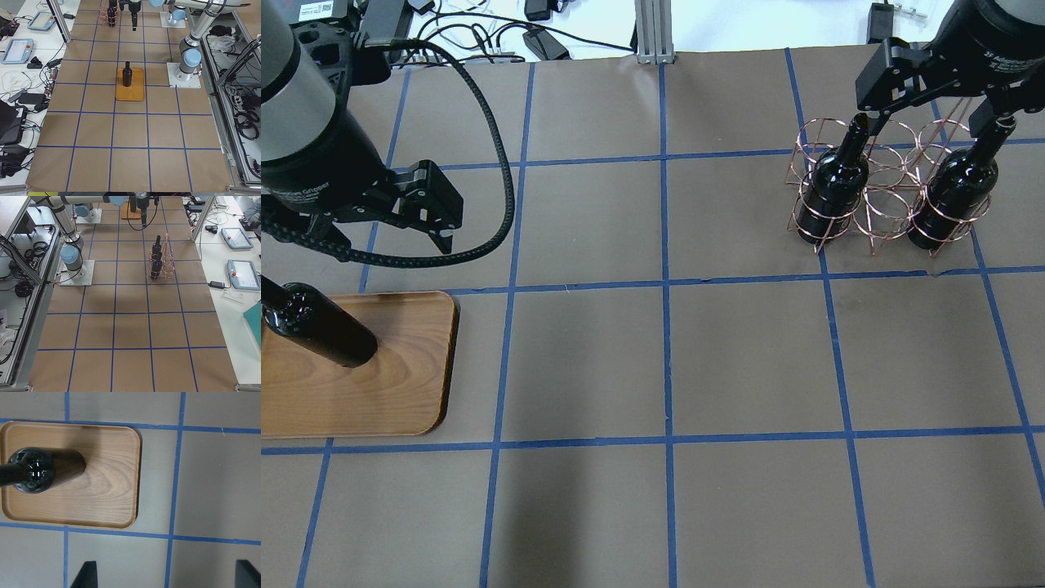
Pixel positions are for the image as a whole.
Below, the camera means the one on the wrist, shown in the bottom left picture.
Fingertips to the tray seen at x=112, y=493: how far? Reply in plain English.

13.9 in, roughly.

